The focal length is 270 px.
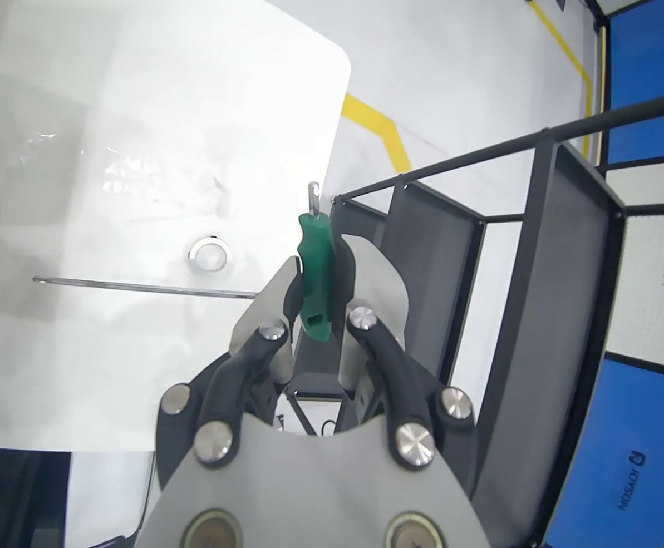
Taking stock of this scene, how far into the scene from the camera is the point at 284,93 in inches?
12.90

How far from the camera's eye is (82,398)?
0.285m

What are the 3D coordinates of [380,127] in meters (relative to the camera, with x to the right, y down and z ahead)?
(0.206, -0.634, 1.108)

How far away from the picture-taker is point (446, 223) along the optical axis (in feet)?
2.496

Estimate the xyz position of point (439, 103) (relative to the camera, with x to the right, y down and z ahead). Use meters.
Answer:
(0.534, -0.847, 1.252)

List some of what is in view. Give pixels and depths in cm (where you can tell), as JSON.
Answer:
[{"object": "silver ring", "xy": [209, 254]}, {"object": "white table", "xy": [144, 86], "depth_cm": 26.1}]

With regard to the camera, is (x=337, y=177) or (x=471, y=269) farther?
(x=337, y=177)

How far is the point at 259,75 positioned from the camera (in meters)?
0.311

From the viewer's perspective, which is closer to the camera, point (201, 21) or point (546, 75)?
point (201, 21)

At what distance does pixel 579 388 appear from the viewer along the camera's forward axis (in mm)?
539

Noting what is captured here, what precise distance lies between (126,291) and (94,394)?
12.6cm

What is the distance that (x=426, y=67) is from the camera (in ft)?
3.920

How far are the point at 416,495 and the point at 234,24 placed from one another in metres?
0.441

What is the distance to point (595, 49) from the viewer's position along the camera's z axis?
2033mm

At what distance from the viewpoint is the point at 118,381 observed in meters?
0.300

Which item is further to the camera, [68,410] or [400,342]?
[68,410]

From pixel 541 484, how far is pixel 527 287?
1.367ft

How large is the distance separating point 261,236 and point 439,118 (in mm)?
1319
